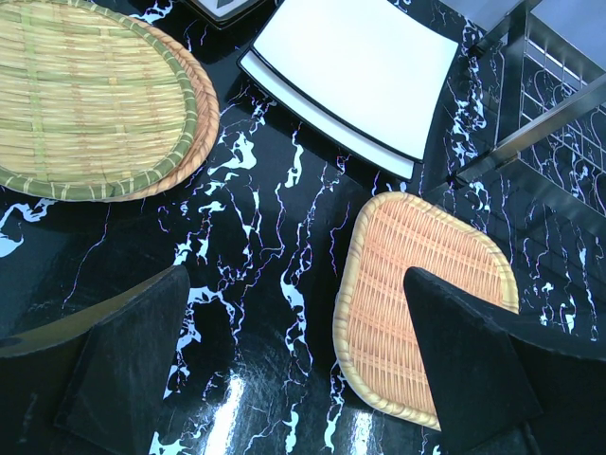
To widen the gripper's gap from the orange-tan woven plate seen at (402, 232), is a move to the left or to the right needed? left
Judging by the image, which way, down or up, should the round wicker plate seen at (99, 113) go to reach the orange-tan woven plate seen at (402, 232)? down
in the image, relative to the round wicker plate seen at (99, 113), is the orange-tan woven plate seen at (402, 232) left or right? right
If the camera-carrying gripper advances 29 centimetres, do the fingertips travel past the point even with the round wicker plate seen at (99, 113)? Yes.
